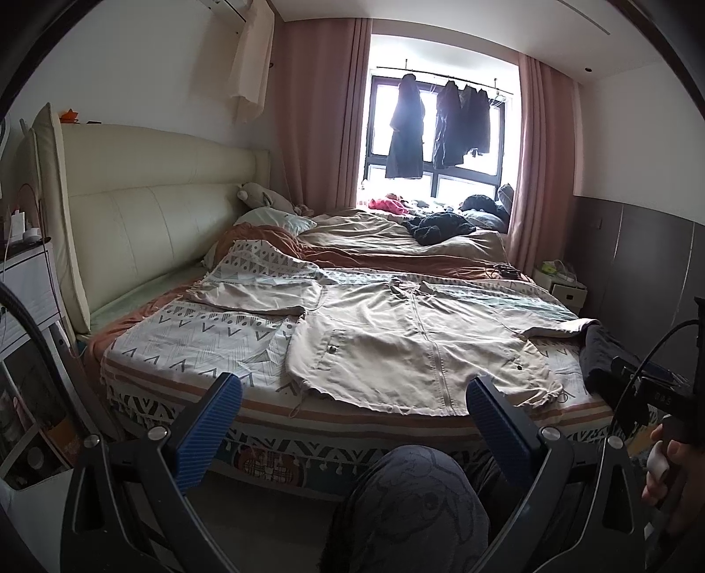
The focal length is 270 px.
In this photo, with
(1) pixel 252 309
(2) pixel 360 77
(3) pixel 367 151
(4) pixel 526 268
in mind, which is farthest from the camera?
(3) pixel 367 151

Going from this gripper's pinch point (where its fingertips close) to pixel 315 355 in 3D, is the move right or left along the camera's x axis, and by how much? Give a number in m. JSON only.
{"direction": "left", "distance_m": 0.076}

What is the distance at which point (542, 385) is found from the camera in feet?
1.66

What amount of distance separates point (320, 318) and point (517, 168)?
2.02 metres

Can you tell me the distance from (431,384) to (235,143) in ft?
6.39

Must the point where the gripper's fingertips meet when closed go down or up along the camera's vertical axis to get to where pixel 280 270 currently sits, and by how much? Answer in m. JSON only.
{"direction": "up", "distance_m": 0.159}

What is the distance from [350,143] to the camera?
1733 mm

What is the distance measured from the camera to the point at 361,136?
1.72 metres

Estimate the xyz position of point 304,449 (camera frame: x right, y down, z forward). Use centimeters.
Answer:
(-8.4, 28.0, 44.6)

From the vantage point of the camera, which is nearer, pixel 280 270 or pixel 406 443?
pixel 406 443

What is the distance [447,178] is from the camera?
2605 millimetres

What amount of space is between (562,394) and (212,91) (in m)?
2.09

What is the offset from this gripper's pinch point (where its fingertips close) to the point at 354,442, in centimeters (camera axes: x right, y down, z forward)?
(0.8, 21.5, 29.8)

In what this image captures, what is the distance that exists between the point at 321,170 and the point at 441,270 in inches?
46.24

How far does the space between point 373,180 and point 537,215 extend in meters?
1.71

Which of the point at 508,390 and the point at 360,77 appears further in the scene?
the point at 360,77

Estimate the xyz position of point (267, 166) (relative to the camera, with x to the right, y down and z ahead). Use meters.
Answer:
(-0.628, -1.016, 1.835)

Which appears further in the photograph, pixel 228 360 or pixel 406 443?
pixel 228 360

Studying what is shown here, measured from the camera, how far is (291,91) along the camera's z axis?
1559 mm

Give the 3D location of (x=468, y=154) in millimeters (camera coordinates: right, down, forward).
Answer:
(1089, -1326, 2070)

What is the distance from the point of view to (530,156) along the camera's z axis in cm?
151.1

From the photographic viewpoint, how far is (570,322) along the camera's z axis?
0.80m

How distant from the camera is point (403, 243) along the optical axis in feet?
5.27

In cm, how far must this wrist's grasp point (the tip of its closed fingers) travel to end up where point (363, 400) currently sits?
36.2

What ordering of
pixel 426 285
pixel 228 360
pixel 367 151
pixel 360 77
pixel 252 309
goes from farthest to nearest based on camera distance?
pixel 367 151, pixel 360 77, pixel 426 285, pixel 252 309, pixel 228 360

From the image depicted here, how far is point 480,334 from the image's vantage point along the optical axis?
0.76 m

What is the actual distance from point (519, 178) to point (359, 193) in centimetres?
128.4
